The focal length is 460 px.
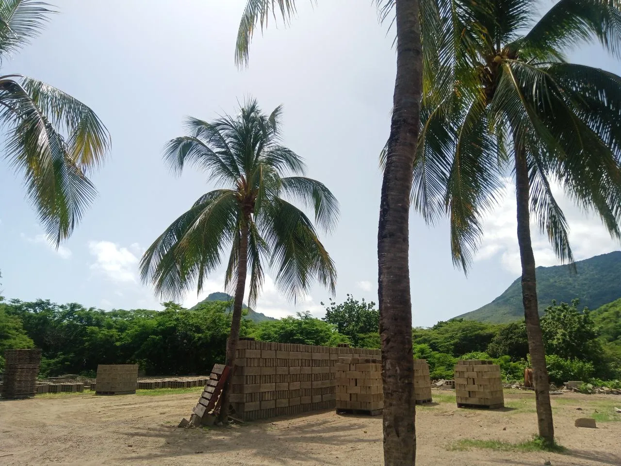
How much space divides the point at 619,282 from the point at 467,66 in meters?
82.8

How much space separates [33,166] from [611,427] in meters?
12.7

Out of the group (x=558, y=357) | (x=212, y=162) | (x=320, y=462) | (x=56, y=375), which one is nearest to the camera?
(x=320, y=462)

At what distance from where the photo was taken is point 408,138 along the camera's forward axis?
4621mm

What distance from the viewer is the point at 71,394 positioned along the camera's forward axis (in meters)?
17.8

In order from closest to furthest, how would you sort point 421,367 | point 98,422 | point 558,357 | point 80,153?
point 80,153
point 98,422
point 421,367
point 558,357

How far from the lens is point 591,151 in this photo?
7.30 meters

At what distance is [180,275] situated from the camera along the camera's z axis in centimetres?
1103

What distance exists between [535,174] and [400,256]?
6.43 meters

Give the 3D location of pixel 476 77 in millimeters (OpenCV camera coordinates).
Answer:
(2579, -2413, 7160)

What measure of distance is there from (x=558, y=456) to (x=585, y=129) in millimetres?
5255

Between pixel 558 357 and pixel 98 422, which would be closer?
pixel 98 422

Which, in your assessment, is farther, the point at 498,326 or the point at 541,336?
the point at 498,326

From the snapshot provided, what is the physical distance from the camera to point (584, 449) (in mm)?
7938

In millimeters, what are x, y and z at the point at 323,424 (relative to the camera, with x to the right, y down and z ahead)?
(308, 4591, 11039)

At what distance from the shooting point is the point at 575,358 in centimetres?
2172

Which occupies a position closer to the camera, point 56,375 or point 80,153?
point 80,153

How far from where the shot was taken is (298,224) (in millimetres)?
12391

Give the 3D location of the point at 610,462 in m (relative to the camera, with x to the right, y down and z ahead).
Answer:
(4.48, 3.43, 6.89)

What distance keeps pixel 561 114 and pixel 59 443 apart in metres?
10.4

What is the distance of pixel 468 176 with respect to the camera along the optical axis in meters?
9.10

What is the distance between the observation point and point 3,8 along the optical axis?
7.95 m

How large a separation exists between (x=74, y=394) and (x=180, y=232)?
10.2m
